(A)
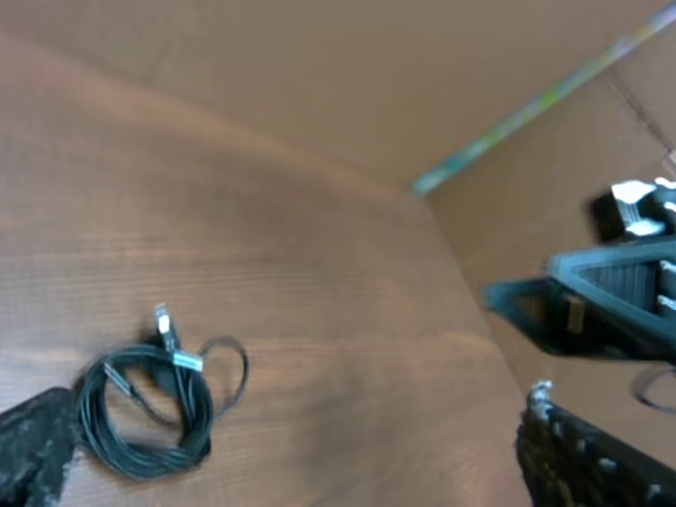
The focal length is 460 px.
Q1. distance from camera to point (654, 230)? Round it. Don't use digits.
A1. Thirty-four centimetres

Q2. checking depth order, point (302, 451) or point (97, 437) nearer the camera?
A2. Point (97, 437)

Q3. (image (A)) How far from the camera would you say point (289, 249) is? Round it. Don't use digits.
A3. Sixty-four centimetres

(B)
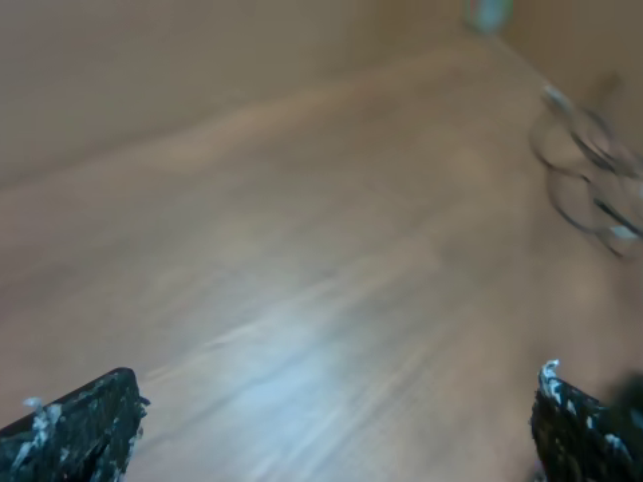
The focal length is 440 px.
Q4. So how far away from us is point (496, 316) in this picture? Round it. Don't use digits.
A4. Sixty-six centimetres

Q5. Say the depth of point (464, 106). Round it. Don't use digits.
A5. Ninety centimetres

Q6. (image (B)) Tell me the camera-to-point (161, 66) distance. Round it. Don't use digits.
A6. Sixty-seven centimetres

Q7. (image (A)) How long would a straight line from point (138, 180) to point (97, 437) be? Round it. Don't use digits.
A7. Twenty-eight centimetres

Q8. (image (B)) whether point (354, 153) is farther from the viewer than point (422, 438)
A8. Yes

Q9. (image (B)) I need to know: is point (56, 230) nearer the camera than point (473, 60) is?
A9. Yes

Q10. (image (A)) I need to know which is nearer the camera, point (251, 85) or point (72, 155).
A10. Point (72, 155)

